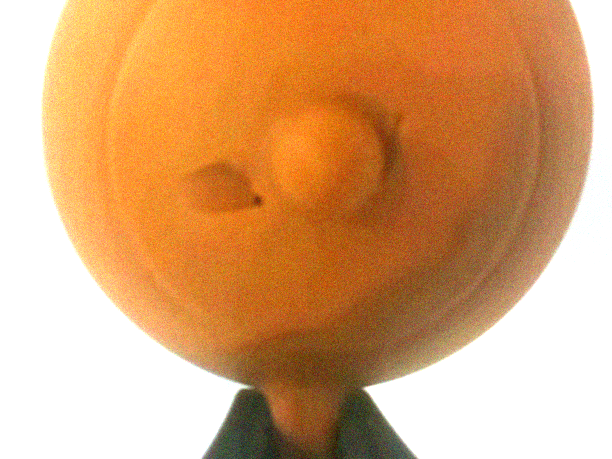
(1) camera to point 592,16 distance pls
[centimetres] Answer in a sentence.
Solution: The camera is 15.0 cm from point 592,16.
